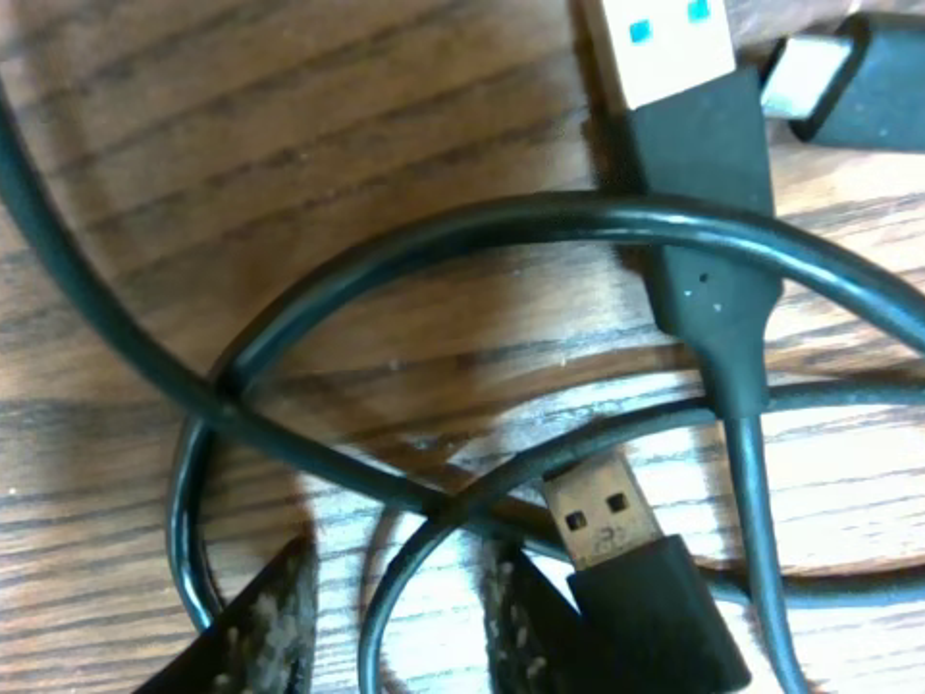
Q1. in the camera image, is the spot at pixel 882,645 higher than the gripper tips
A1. No

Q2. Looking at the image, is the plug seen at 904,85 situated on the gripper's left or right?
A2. Right

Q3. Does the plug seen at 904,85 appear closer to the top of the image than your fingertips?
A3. Yes

